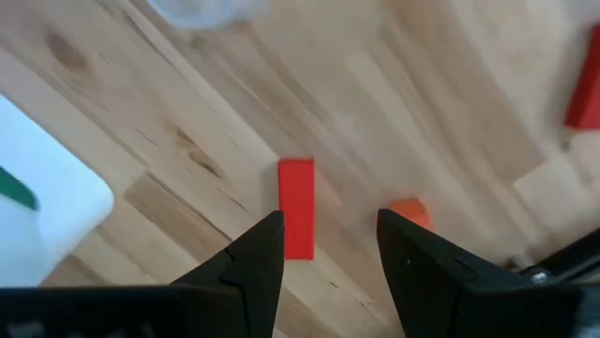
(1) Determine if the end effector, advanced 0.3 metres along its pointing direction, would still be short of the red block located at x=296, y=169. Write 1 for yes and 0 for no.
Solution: 0
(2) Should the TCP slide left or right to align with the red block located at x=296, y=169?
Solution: left
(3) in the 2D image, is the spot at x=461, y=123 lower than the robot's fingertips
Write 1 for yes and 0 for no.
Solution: 0
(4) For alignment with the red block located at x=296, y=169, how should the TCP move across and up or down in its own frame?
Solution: left by 0.018 metres, down by 0.032 metres
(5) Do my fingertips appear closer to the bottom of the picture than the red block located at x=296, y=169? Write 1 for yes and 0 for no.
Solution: 1
